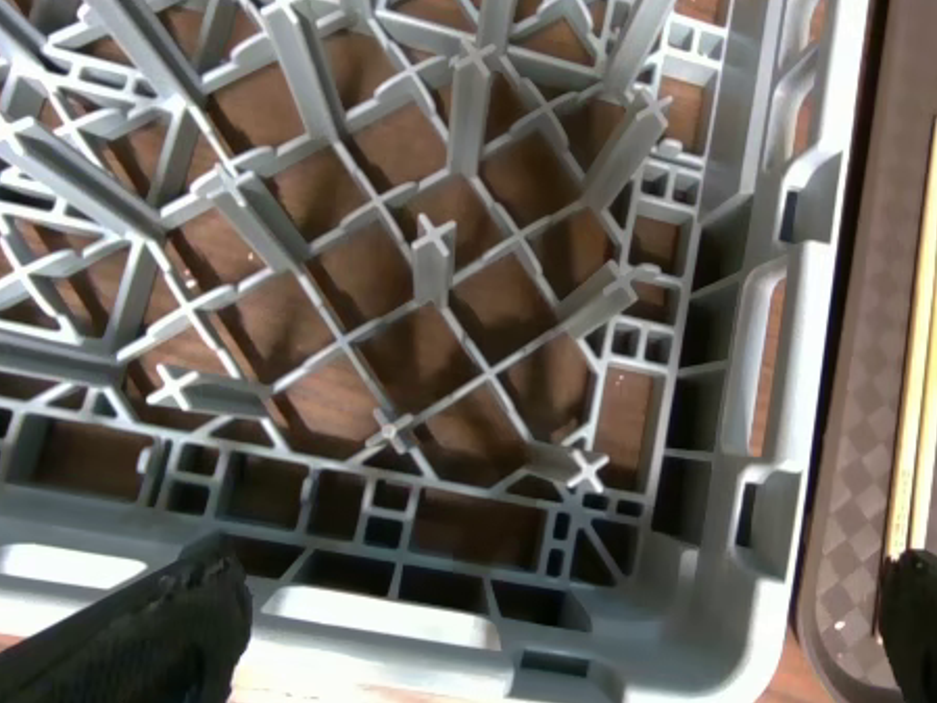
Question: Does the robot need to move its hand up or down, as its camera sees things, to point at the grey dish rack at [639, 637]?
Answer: down

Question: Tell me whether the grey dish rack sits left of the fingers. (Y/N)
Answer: N

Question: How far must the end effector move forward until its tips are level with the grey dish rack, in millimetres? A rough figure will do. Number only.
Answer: 75

